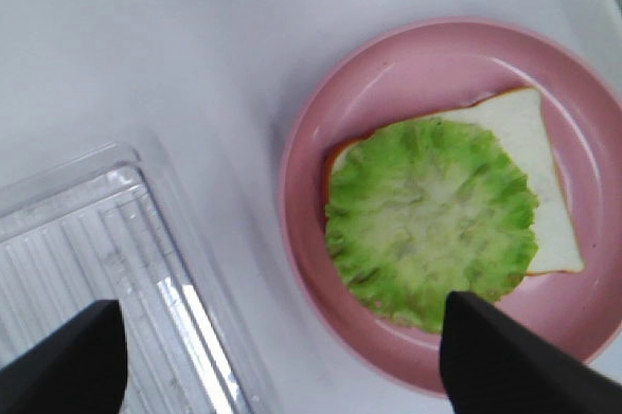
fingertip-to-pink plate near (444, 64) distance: 235 millimetres
